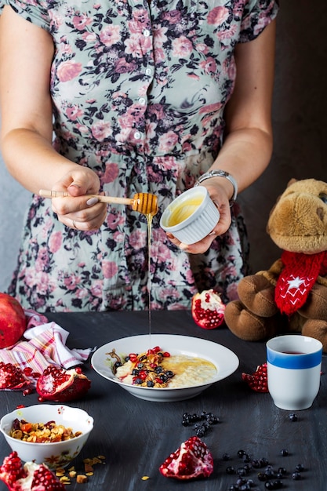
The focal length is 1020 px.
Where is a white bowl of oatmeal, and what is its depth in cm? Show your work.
Pixel: (165, 365)
Edge pixels: (91, 362), (237, 367)
Apparent span = sqrt((237 - 91)^2 + (367 - 362)^2) = 146 px
Real span: about 21.4 cm
Depth = focal length * real span / apparent span = 1020 * 21.4 / 146 = 149.5 cm
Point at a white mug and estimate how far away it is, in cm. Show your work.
Pixel: (293, 370)
Edge pixels: (292, 410), (294, 334)
Apparent span = sqrt((294 - 292)^2 + (410 - 334)^2) = 76 px
Real span: about 10.4 cm
Depth = focal length * real span / apparent span = 1020 * 10.4 / 76 = 139.6 cm
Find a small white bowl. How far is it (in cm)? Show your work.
Pixel: (190, 216)
Edge pixels: (170, 232), (211, 199)
Apparent span = sqrt((211 - 170)^2 + (232 - 199)^2) = 53 px
Real span: about 7.8 cm
Depth = focal length * real span / apparent span = 1020 * 7.8 / 53 = 150.1 cm
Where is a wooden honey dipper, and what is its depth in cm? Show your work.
Pixel: (136, 201)
Edge pixels: (39, 192), (157, 205)
Apparent span = sqrt((157 - 39)^2 + (205 - 192)^2) = 119 px
Real span: about 18.0 cm
Depth = focal length * real span / apparent span = 1020 * 18.0 / 119 = 154.3 cm
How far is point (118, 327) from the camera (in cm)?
170.9
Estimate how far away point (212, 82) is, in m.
1.816
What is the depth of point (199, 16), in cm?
179.9
